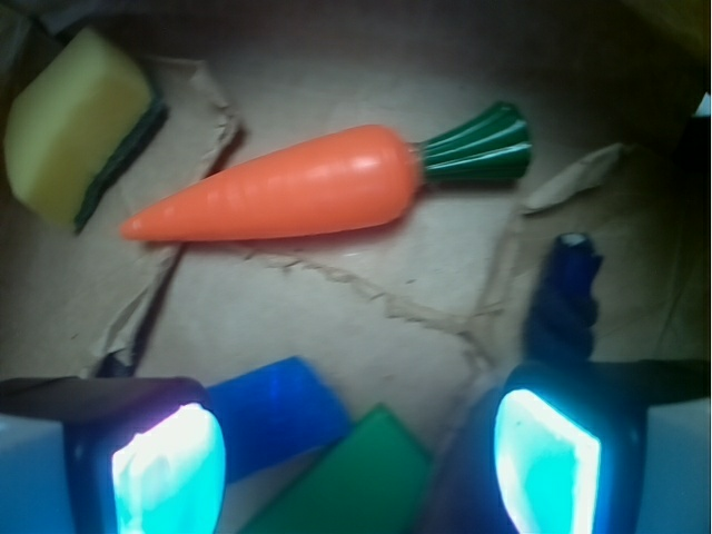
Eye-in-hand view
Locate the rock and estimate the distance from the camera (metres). Not in frame
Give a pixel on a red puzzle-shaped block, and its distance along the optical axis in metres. Not visible
Where in the image do you see a blue block, and how far from the camera (in metres)? (272, 409), 0.10 m
Find the distance between the green block and the camera. In metres, please. Roughly is fine. Roughly 0.10 m
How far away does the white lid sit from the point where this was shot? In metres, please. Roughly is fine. No white lid visible
Does the photo show an orange carrot? (Y/N) Y
Point to the yellow sponge, then give the depth in metres. (69, 124), 0.11 m
